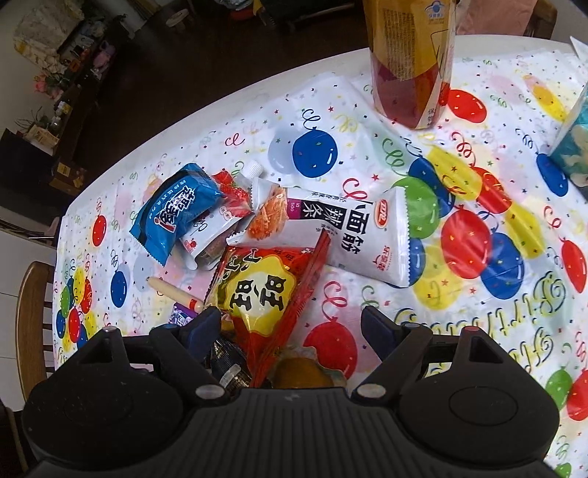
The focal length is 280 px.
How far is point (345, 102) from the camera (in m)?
0.236
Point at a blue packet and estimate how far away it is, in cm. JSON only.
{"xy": [188, 193], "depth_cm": 20.2}
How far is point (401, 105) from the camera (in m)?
0.196
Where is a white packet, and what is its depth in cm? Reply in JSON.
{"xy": [368, 233], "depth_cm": 17.6}
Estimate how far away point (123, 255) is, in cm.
30.0
